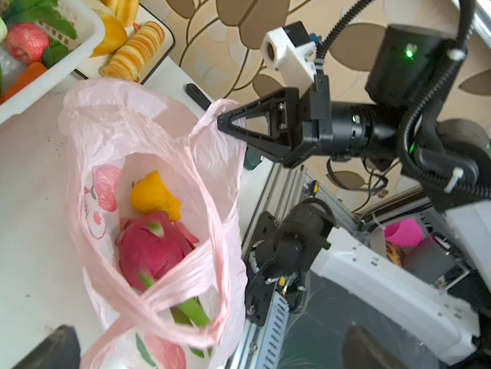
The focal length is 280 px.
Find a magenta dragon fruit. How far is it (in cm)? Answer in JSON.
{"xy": [154, 248], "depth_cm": 32.8}
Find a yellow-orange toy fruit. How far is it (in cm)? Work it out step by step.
Pixel: (154, 194)
Endpoints: (139, 214), (170, 192)
Size in pixels = √((170 − 139)² + (214 − 192)²) = 38 px
Actual size ≈ 5.6 cm
Distance = focal length × actual size ÷ size in pixels = 280 × 5.6 ÷ 38 = 41.3 cm
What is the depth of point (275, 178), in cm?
64.5
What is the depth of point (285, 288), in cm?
52.7
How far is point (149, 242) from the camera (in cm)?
33.1
